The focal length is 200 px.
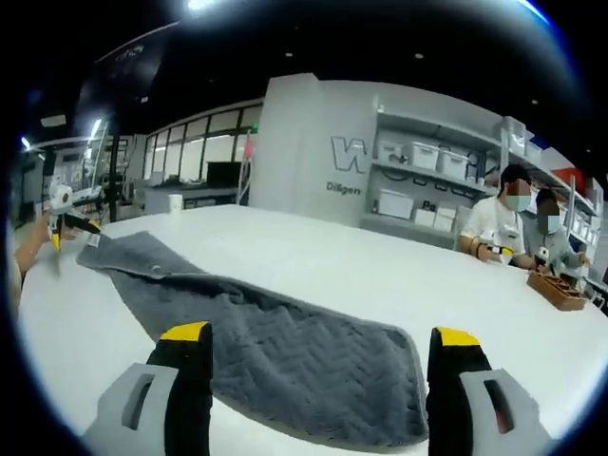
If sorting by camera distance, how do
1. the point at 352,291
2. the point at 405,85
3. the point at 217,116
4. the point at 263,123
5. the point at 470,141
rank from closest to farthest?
the point at 352,291 → the point at 470,141 → the point at 405,85 → the point at 263,123 → the point at 217,116

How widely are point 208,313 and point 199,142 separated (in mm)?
4963

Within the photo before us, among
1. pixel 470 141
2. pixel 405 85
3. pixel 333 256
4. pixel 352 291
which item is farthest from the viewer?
pixel 405 85

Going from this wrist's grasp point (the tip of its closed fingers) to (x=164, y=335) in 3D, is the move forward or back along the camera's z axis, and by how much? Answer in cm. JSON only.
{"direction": "back", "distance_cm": 5.8}

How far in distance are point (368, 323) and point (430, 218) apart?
83.93 inches

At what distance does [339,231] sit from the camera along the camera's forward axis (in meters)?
0.857

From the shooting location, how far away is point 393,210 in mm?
2079

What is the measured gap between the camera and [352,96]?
7.403 ft

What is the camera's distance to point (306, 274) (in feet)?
1.347

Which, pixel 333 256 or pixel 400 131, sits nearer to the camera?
pixel 333 256

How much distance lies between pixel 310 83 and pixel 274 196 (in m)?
1.785

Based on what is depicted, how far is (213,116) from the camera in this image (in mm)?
3529

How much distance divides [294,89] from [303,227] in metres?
2.617

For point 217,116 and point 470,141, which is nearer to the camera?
point 470,141

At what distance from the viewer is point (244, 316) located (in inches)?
8.88

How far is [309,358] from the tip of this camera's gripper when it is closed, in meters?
0.092

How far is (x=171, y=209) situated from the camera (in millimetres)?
727

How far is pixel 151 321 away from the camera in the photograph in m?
0.175

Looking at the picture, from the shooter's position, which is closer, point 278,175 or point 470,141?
point 470,141

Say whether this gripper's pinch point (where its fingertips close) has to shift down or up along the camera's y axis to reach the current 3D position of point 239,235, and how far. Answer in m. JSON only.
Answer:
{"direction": "up", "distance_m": 0.061}

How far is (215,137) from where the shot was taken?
11.815 feet

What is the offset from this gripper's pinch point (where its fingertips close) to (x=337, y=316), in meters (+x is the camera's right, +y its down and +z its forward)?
(0.019, 0.049, 0.120)

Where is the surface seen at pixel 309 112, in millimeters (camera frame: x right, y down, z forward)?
(-77, -1729, 2418)

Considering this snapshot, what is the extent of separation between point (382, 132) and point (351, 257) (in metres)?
2.275

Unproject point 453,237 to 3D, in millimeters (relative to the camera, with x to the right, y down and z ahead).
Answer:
(1466, 12, 1764)

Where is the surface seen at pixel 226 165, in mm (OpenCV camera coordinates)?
(-1559, -1257, 3160)

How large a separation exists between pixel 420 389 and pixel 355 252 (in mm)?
477
